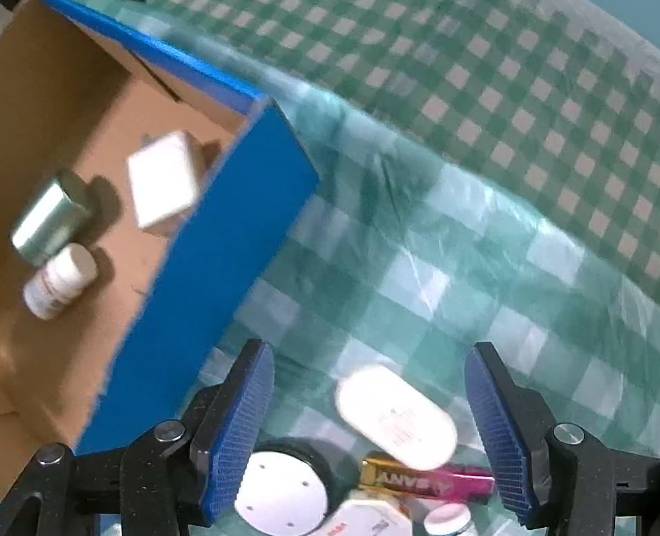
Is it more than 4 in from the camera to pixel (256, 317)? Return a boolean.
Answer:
true
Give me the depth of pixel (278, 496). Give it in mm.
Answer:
About 213 mm from the camera.
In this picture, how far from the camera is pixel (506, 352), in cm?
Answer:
That's 22.8 cm.
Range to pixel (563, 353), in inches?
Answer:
Around 8.7 in.
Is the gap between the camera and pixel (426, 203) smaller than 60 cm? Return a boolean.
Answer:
true
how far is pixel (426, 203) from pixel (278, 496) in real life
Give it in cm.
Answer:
roughly 19.0 cm
